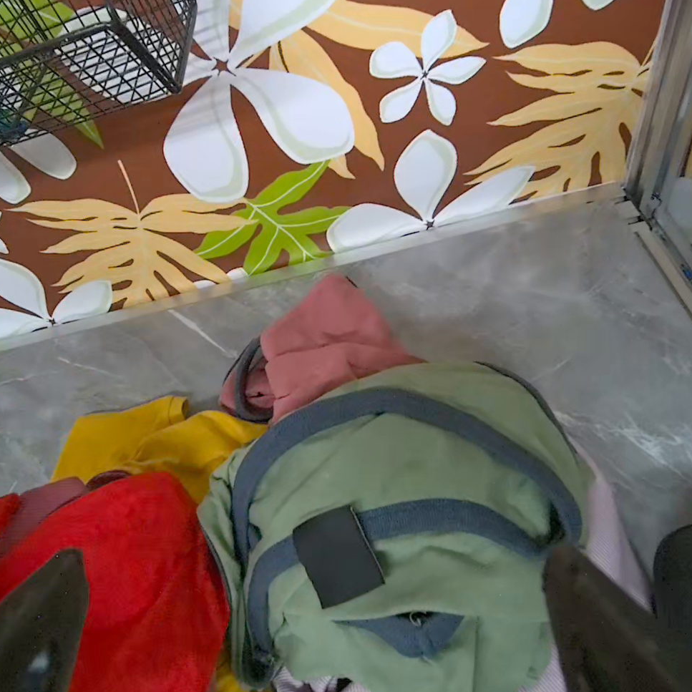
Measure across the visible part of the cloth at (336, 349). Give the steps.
True size ≈ 12.7 cm
Opposite edges: (268, 408), (379, 313)
Size in the image = √((379 − 268)² + (408 − 313)²) = 146 px
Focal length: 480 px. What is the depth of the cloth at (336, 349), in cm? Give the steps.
Depth = focal length × true size / size in the image = 480 × 12.7 / 146 = 41.8 cm
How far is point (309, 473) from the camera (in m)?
0.280
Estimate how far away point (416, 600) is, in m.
0.233
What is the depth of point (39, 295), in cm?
60.9
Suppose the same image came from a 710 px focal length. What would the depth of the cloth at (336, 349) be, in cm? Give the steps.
Depth = focal length × true size / size in the image = 710 × 12.7 / 146 = 61.8 cm
